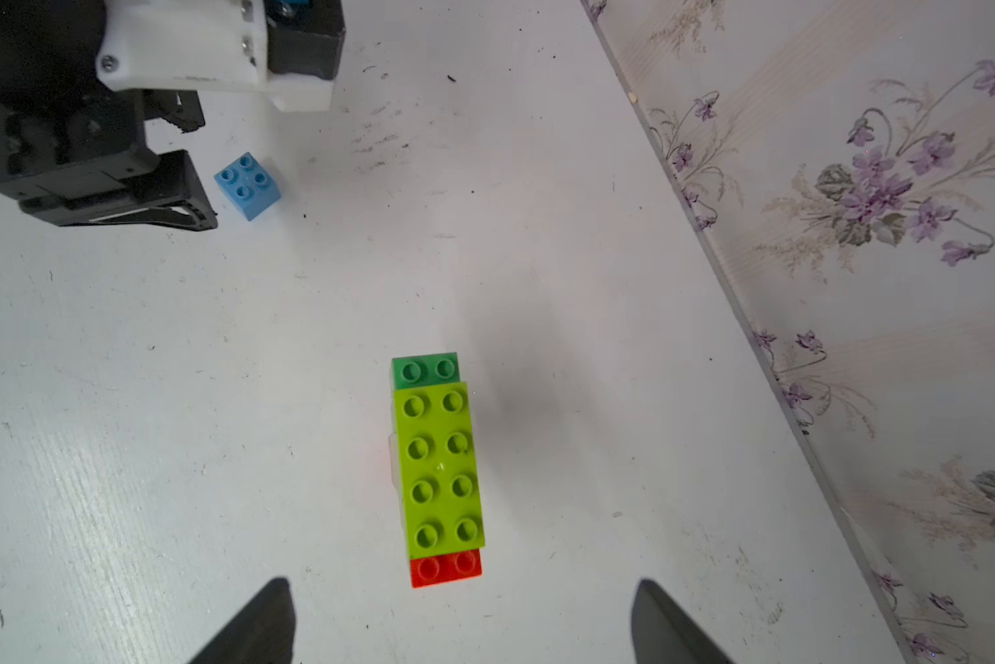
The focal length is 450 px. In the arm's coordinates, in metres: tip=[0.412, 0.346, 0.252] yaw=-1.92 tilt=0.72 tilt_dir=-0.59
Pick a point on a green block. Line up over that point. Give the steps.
Green block: pixel (441, 502)
Where the gripper would land: (411, 542)
Error right in the picture ≈ 0.012 m
Error up in the picture ≈ 0.014 m
Picture right, in the arm's axes = (cos(yaw), sin(yaw)) = (cos(-1.92), sin(-1.92)) = (-0.342, -0.940)
Picture up, in the arm's axes = (-sin(yaw), cos(yaw)) = (0.940, -0.342)
Move = error right · picture right + error up · picture up = 0.012 · (-0.342, -0.940) + 0.014 · (0.940, -0.342) = (0.009, -0.016) m
Goal = tip + move = (0.412, 0.346) + (0.009, -0.016) = (0.421, 0.330) m
Length of the move = √(0.009² + (-0.016)²) = 0.018 m
Lined up to begin with (within 0.02 m)? 0.018 < 0.02, so yes
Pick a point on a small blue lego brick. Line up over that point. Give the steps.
Small blue lego brick: pixel (246, 184)
Where the gripper would land: (411, 542)
Error right in the picture ≈ -0.114 m
Error up in the picture ≈ 0.215 m
Picture right, in the arm's axes = (cos(yaw), sin(yaw)) = (cos(-1.92), sin(-1.92)) = (-0.342, -0.940)
Picture up, in the arm's axes = (-sin(yaw), cos(yaw)) = (0.940, -0.342)
Move = error right · picture right + error up · picture up = -0.114 · (-0.342, -0.940) + 0.215 · (0.940, -0.342) = (0.241, 0.034) m
Goal = tip + move = (0.412, 0.346) + (0.241, 0.034) = (0.653, 0.380) m
Length of the move = √(0.241² + 0.034²) = 0.243 m
Lined up to begin with (within 0.02 m)? 0.243 ≥ 0.02, so no
